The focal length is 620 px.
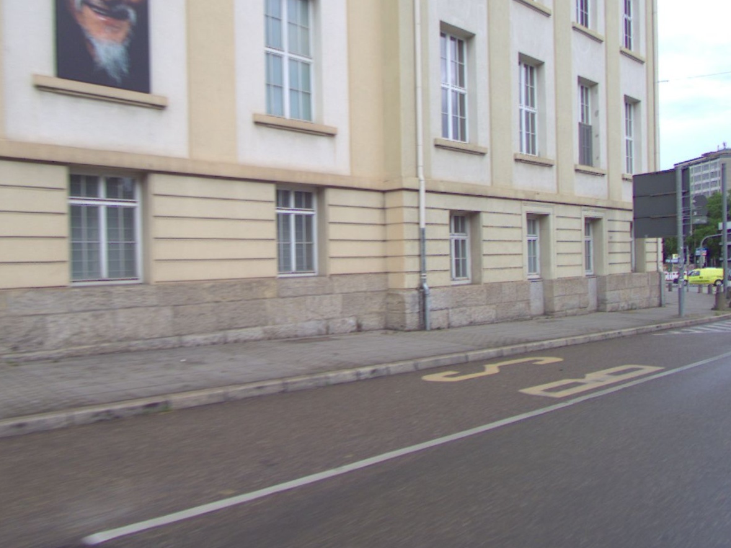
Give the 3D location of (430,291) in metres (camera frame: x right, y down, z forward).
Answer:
(1.55, 0.40, 15.58)

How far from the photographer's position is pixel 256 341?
11897mm

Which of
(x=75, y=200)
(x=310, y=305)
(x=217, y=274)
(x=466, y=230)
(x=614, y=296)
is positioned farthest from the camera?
(x=614, y=296)

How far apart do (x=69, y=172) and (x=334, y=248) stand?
6.08 m

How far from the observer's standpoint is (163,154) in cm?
1073

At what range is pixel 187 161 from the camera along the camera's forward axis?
11.1 meters

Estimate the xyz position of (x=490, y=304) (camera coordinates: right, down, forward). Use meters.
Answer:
(3.36, 0.80, 17.79)

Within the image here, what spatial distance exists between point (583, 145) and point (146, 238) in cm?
1698

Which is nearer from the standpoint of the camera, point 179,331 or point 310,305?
point 179,331

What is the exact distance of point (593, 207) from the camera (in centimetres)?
2284

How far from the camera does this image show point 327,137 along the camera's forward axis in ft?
46.5

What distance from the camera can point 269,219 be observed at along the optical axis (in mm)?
12732

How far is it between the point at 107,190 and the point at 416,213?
7.60m

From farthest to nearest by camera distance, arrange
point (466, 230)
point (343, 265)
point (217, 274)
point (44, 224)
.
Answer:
point (466, 230) > point (343, 265) > point (217, 274) > point (44, 224)

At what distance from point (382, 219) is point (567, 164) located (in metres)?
8.93

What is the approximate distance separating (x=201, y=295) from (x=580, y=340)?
8.64m

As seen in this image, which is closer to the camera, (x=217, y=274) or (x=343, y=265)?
(x=217, y=274)

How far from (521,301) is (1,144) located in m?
14.7

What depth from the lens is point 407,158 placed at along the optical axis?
49.9 feet

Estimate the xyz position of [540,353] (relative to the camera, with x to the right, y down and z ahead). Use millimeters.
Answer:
(3376, 1503, 12846)

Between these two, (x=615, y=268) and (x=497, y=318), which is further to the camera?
(x=615, y=268)

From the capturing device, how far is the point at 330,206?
14.1m

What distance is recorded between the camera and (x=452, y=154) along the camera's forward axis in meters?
16.9
